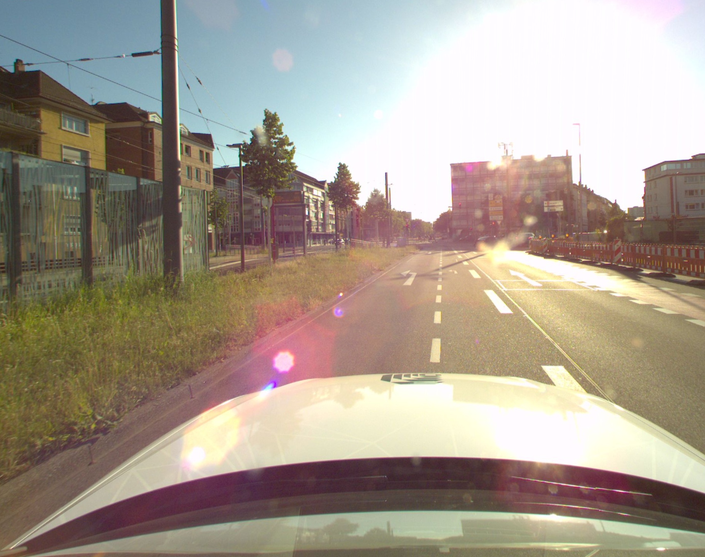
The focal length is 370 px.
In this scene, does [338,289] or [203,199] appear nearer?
[338,289]

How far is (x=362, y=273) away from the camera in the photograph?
13.4 metres

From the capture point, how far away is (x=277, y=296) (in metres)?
8.37

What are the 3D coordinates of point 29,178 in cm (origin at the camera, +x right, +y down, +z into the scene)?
(-538, -171, 700)

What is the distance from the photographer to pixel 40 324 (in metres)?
5.96

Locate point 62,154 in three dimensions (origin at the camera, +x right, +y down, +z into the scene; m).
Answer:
(-26.92, -11.82, 38.32)

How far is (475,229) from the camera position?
72312mm

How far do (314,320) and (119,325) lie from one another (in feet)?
9.35

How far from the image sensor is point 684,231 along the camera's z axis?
25564 mm

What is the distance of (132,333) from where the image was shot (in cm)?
573

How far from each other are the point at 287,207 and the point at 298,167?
7249 millimetres

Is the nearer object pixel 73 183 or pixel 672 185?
pixel 73 183

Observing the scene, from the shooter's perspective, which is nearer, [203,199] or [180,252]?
[180,252]

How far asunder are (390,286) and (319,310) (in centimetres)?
401

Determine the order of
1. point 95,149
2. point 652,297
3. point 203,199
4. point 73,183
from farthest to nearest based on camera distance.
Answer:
1. point 95,149
2. point 203,199
3. point 73,183
4. point 652,297

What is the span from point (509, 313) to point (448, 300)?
1.89m

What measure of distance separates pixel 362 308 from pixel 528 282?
616cm

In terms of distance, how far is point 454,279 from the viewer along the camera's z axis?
12.5 m

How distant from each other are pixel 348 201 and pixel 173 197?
1359 centimetres

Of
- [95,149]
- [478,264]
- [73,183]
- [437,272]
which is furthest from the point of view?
[95,149]

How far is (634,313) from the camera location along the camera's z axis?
21.0ft

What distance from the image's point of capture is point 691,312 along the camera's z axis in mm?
6340

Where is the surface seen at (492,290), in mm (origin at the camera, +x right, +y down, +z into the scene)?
(3873, 337, 9801)
